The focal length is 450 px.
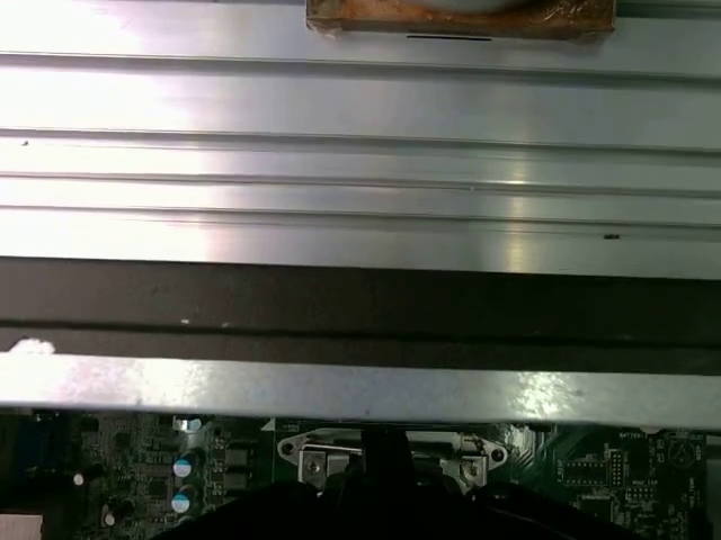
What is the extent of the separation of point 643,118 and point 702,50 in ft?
0.154

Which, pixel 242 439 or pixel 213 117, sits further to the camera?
pixel 213 117

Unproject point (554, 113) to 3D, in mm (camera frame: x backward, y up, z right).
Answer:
(-233, 85, 103)

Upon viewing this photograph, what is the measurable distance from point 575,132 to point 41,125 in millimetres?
279

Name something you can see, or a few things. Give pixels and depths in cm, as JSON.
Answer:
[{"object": "ribbed table", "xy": [361, 169], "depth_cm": 23.2}]

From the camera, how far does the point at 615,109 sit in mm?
233

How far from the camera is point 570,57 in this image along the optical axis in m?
0.233

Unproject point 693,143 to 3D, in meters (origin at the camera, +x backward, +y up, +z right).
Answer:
(-0.233, 0.069, 0.177)

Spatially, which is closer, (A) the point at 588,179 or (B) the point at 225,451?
(B) the point at 225,451

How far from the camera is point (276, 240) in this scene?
9.27 inches

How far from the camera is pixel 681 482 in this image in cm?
20.1

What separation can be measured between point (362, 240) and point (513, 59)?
0.406 feet

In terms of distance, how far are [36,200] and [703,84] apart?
35.5cm

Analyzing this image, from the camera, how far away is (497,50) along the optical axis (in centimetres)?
23.2

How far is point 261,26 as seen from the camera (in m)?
0.232

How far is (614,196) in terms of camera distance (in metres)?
0.235

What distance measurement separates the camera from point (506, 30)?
22.7 centimetres
